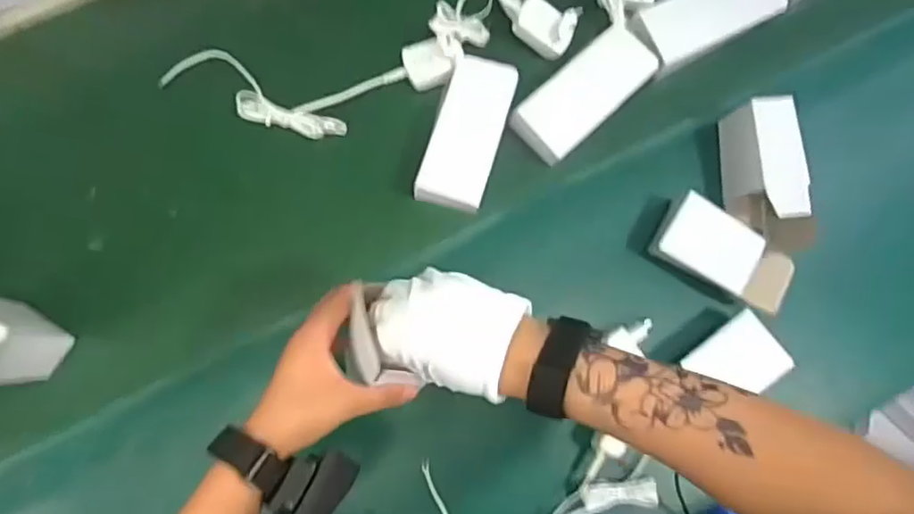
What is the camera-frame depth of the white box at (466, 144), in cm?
64.1
